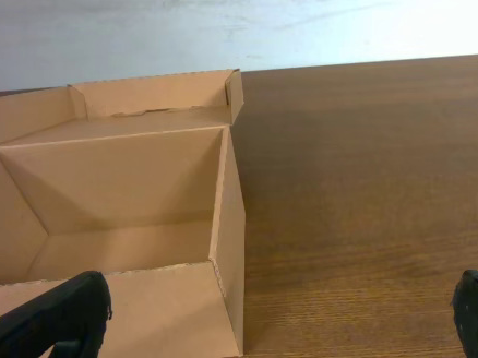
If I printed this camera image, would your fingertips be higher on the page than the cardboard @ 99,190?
No.

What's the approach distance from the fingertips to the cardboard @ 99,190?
7.5 inches.

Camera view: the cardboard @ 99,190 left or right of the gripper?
Left.

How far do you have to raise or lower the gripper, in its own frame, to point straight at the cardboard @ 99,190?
Down 3.3 inches.

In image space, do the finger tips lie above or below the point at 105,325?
Above.

